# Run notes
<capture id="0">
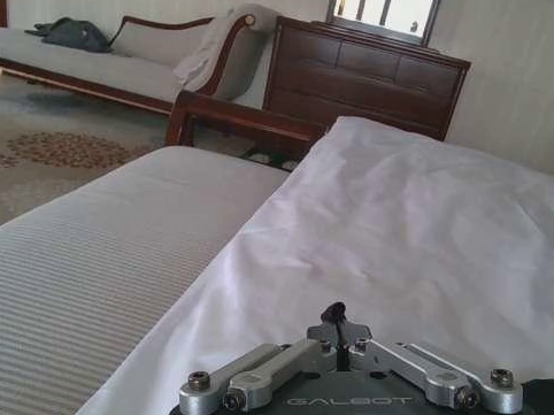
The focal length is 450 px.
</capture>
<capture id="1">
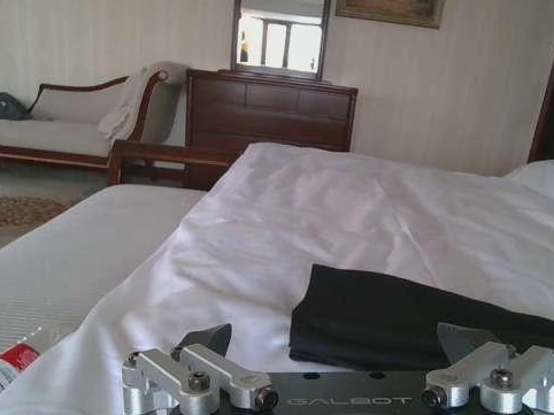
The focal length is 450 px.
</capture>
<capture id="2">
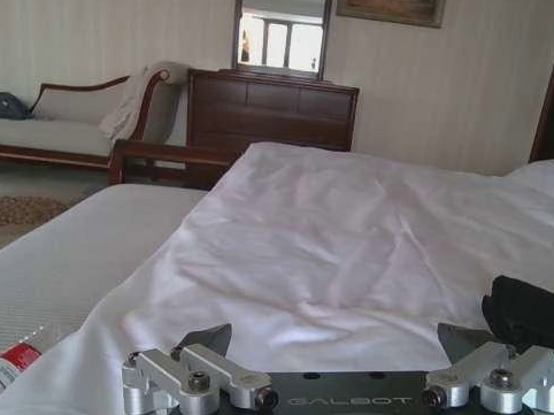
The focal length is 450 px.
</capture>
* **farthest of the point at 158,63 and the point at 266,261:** the point at 158,63
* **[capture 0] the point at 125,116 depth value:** 11 feet
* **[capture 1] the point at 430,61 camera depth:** 11 feet
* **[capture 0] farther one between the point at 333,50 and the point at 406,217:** the point at 333,50
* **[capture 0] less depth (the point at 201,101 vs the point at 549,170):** the point at 201,101
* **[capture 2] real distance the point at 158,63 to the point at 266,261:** 9 feet
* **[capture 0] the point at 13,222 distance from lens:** 3 feet
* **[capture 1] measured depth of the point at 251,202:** 3 feet
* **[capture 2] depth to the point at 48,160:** 10 feet
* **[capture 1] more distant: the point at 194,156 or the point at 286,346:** the point at 194,156
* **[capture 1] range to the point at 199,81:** 10 feet
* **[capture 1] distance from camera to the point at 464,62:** 11 feet
